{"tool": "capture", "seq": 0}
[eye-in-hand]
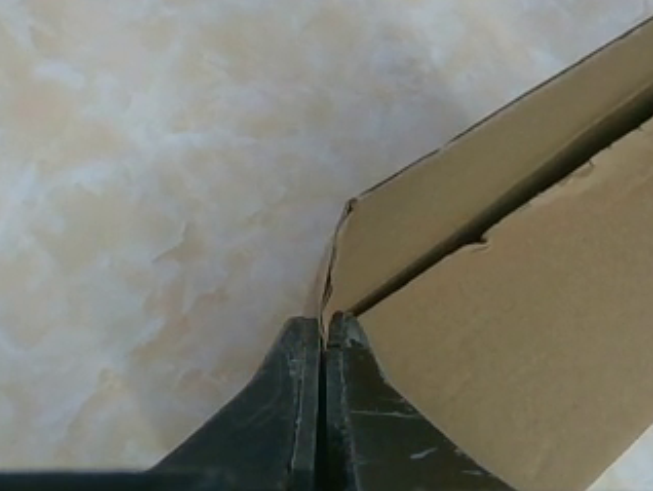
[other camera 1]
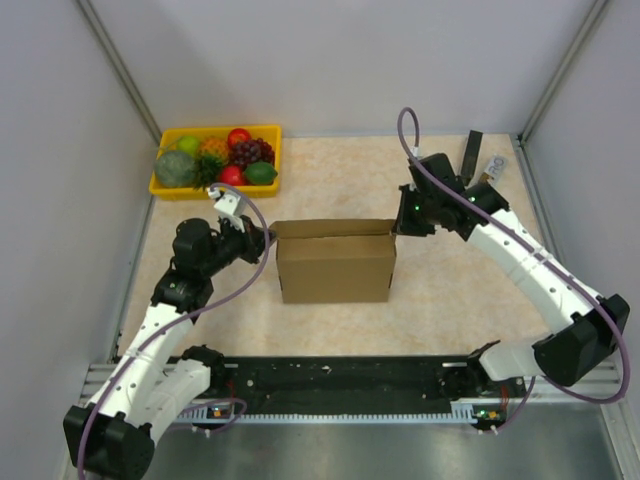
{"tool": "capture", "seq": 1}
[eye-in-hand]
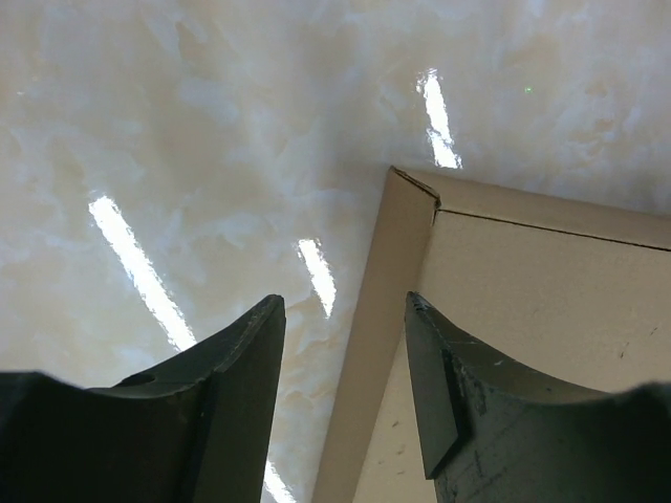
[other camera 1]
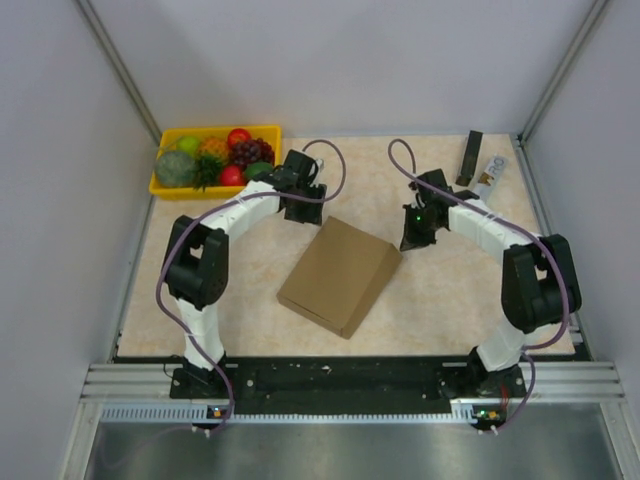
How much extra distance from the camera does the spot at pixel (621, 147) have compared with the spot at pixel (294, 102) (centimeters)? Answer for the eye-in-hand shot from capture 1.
3
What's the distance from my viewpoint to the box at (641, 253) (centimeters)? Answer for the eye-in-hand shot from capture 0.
21
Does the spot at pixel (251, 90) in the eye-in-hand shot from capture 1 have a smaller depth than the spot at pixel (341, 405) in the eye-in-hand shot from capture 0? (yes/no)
no
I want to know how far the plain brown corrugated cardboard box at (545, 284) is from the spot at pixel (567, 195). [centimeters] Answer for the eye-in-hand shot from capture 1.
8
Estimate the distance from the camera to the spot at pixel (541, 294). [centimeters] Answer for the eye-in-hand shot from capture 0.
20
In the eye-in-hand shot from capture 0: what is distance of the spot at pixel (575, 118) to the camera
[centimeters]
19
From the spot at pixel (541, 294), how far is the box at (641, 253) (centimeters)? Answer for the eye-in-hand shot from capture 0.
3
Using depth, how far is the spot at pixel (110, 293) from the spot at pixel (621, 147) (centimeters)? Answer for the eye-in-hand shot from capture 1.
27
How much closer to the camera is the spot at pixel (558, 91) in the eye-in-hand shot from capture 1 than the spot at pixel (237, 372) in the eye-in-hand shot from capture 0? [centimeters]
16
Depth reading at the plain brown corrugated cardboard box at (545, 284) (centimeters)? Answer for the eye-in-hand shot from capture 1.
16
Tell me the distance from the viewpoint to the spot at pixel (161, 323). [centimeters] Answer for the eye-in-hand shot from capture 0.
36
